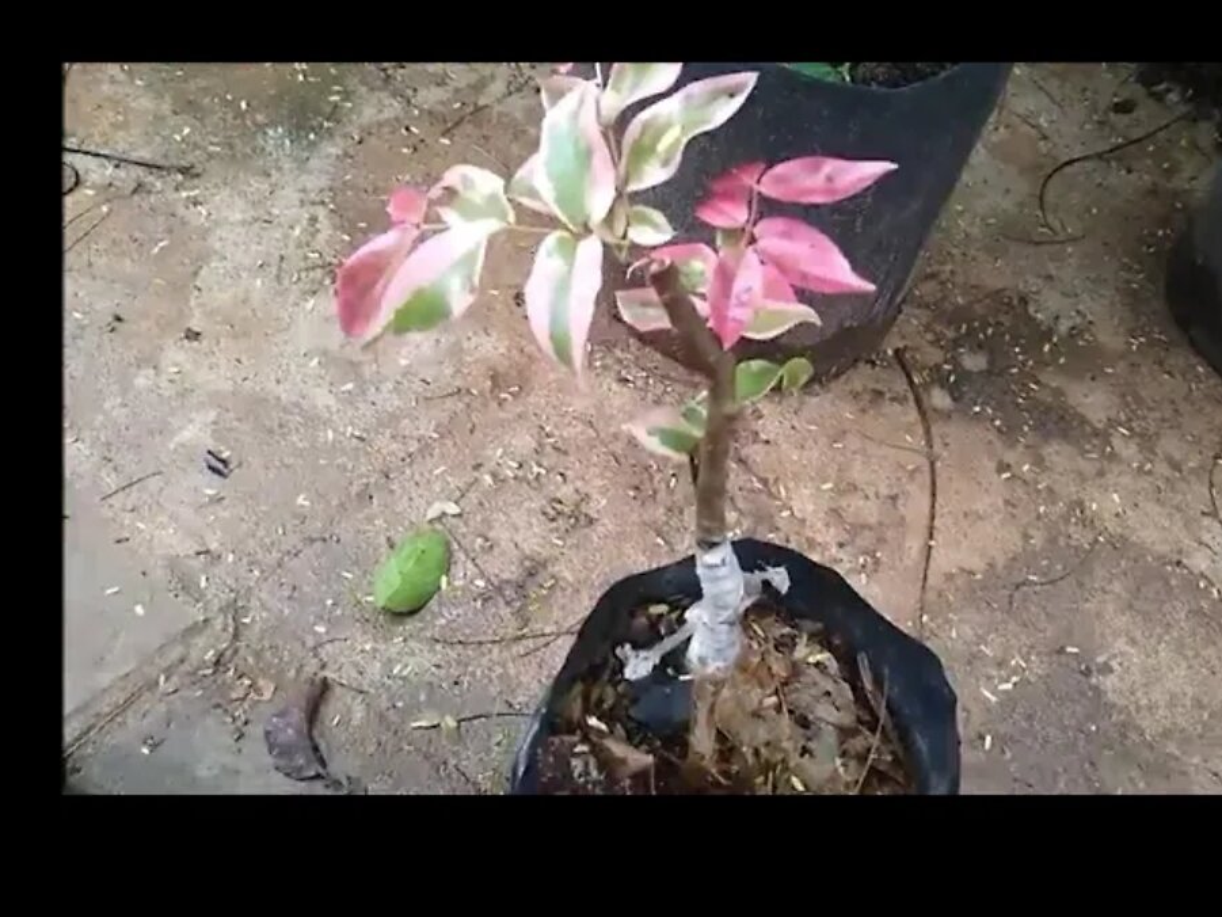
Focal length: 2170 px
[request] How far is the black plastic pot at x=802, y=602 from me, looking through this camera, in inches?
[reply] 28.7
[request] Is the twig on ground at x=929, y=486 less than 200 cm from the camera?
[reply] Yes.
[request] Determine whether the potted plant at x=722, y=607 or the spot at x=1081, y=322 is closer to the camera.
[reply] potted plant at x=722, y=607
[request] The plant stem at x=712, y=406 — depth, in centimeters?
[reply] 62.1
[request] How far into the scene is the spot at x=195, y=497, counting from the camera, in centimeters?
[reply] 91.1
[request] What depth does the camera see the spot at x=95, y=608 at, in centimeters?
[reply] 87.6
